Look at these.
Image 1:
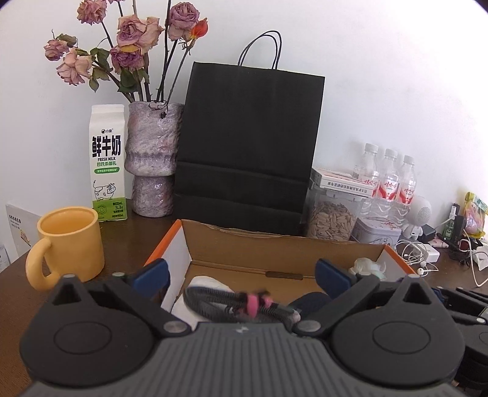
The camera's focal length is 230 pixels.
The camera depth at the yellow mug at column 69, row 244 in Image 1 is 21.4 centimeters.
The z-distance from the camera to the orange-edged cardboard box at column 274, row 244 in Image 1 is 31.6 centimeters.
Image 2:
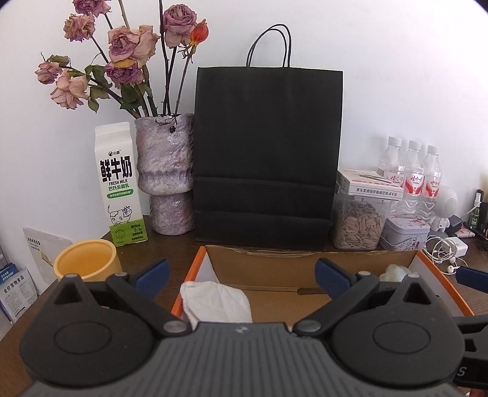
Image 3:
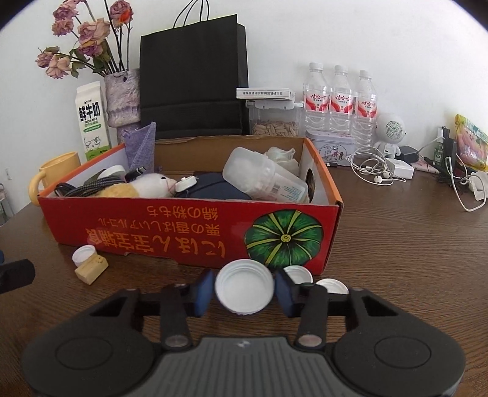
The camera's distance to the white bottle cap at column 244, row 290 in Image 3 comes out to 12.9 centimeters.
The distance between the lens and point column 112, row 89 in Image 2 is 38.7 centimeters.
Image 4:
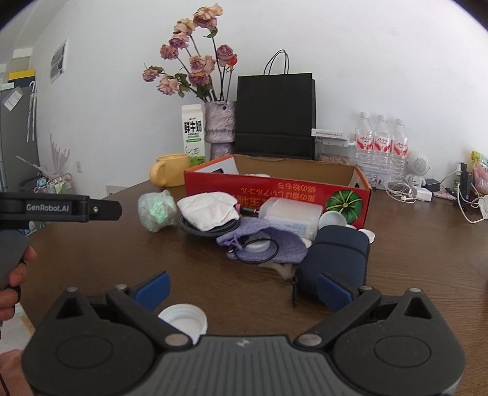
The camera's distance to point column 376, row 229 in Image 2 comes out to 38.8 centimeters.
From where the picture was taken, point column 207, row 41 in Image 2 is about 40.5 centimeters away.
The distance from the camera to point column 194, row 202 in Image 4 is 34.4 centimeters.
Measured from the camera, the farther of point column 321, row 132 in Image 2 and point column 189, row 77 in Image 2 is point column 189, row 77 in Image 2.
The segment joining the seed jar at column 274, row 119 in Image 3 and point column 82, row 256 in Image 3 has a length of 43.1 centimeters.
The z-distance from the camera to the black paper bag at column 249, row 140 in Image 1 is 40.5 centimeters.
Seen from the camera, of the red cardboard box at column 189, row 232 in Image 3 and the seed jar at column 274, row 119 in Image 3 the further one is the seed jar.
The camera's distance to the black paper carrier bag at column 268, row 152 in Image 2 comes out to 37.7 centimeters.
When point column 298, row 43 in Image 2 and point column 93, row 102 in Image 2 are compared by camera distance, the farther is point column 298, row 43 in Image 2.
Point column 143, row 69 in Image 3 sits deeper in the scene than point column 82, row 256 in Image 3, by 22.1 centimeters.
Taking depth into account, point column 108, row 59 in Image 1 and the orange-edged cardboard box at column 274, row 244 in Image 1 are 52.5 centimeters apart.
